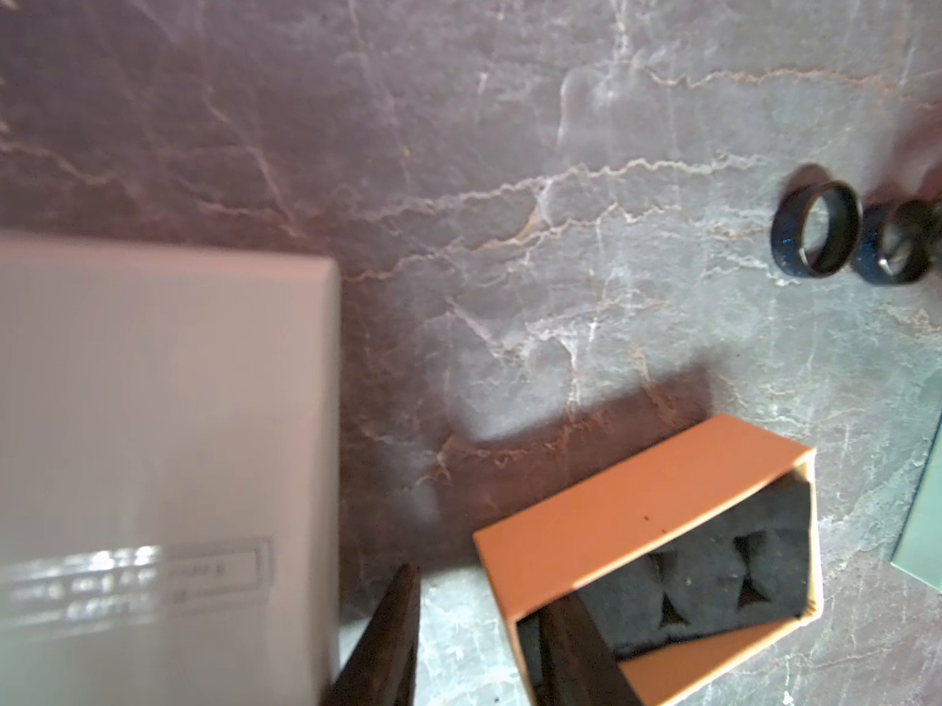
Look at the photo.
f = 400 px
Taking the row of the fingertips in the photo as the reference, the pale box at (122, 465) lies above it.
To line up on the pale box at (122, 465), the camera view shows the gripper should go up.
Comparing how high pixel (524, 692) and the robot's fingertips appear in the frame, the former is lower.
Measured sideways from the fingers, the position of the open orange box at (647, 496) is 3.9 cm right.
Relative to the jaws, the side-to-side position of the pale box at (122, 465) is 4.2 cm left.
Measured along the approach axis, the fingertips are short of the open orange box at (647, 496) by 0.7 cm.
